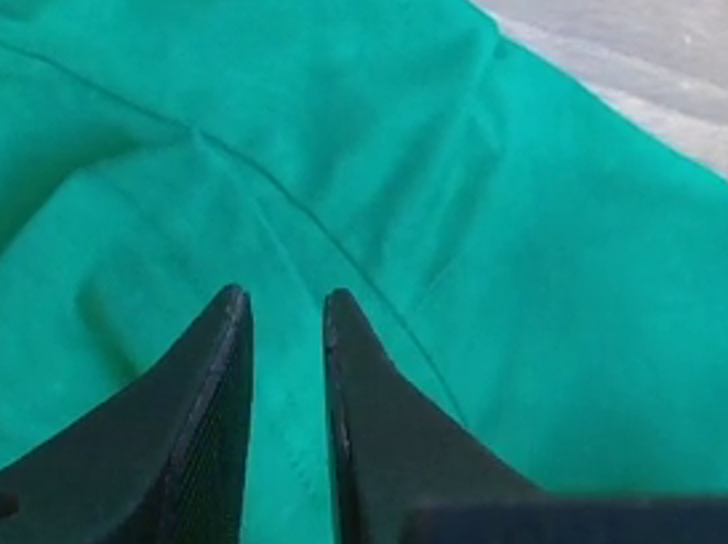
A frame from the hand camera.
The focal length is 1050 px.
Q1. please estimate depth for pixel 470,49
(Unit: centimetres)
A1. 27.2

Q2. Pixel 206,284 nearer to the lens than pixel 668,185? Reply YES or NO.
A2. YES.

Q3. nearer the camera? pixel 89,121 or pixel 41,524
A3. pixel 41,524

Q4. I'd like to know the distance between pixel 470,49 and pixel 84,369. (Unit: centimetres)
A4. 12.7

